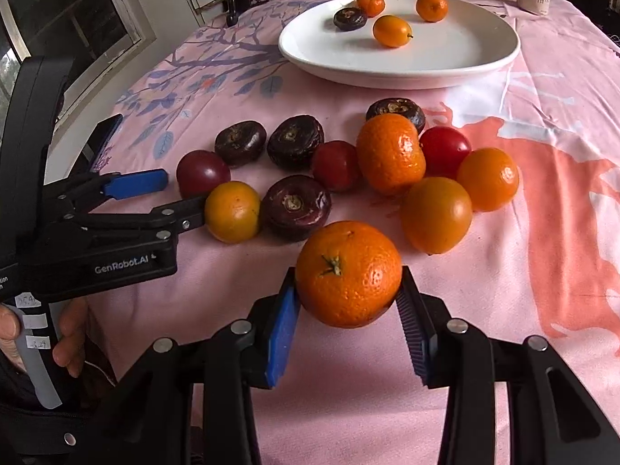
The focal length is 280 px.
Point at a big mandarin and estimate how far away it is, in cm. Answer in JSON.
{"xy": [348, 271], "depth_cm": 9.6}
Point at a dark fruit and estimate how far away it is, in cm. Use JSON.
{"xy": [295, 205], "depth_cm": 14.9}
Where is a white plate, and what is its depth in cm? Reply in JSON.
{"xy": [472, 41], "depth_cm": 25.1}
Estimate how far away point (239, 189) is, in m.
0.149
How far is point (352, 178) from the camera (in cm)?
15.9
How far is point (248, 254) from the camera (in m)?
0.156
